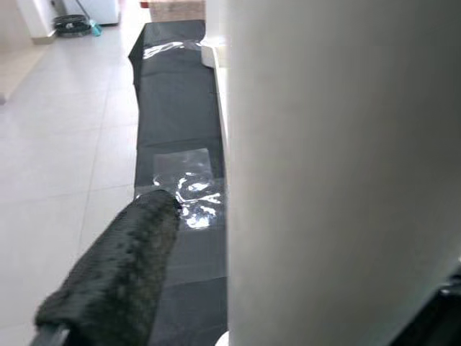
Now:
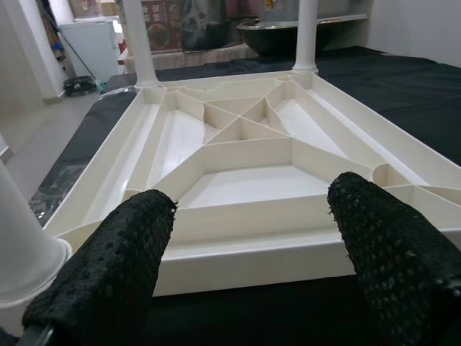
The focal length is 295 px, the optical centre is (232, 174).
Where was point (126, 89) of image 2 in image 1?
[182, 46]
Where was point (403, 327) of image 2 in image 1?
on the gripper
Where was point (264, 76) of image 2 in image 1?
hidden
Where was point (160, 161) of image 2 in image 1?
hidden
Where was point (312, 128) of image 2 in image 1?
hidden
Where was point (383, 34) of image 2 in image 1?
out of view
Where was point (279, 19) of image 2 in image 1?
out of view
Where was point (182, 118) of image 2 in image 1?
hidden
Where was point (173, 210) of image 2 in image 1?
on the gripper
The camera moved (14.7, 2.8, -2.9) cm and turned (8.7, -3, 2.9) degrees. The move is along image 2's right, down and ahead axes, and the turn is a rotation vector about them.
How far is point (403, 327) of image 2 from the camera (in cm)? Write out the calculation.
Match in image 1: it moves with the camera, so can't triangulate
Depth ≈ 6.4 cm
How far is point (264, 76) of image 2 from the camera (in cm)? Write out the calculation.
Match in image 1: hidden, so can't triangulate
Depth ≈ 54.1 cm
